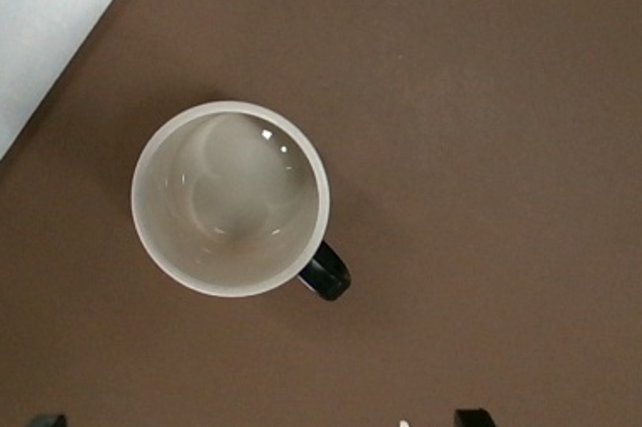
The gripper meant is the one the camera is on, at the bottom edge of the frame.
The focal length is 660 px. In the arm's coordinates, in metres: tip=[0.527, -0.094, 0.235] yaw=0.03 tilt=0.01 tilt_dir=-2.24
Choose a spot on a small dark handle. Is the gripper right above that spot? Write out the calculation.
Small dark handle: pixel (326, 274)
Where the gripper would land: (282, 269)
Offset right in the image ≈ 0.022 m
Offset up in the image ≈ -0.008 m
Image right, in the arm's axes = (cos(yaw), sin(yaw)) = (cos(0.03), sin(0.03)) = (1.000, 0.030)
Image up, in the arm's axes = (-sin(yaw), cos(yaw)) = (-0.030, 1.000)
Move = offset right * image right + offset up * image up = 0.022 * (1.000, 0.030) + (-0.008) * (-0.030, 1.000) = (0.022, -0.007) m
Target = tip + move = (0.527, -0.094) + (0.022, -0.007) = (0.549, -0.101) m
Distance to move = sqrt(0.022^2 + (-0.007)^2) = 0.023 m
Lined up (within 0.02 m)? 0.023 >= 0.02, so no
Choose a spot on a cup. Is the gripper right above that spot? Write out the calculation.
Cup: pixel (228, 196)
Where the gripper would land: (282, 269)
Offset right in the image ≈ -0.035 m
Offset up in the image ≈ 0.024 m
Image right, in the arm's axes = (cos(yaw), sin(yaw)) = (cos(0.03), sin(0.03)) = (1.000, 0.030)
Image up, in the arm's axes = (-sin(yaw), cos(yaw)) = (-0.030, 1.000)
Move = offset right * image right + offset up * image up = -0.035 * (1.000, 0.030) + 0.024 * (-0.030, 1.000) = (-0.036, 0.023) m
Target = tip + move = (0.527, -0.094) + (-0.036, 0.023) = (0.491, -0.071) m
Distance to move = sqrt((-0.036)^2 + 0.023^2) = 0.043 m
Lined up (within 0.02 m)? 0.043 >= 0.02, so no
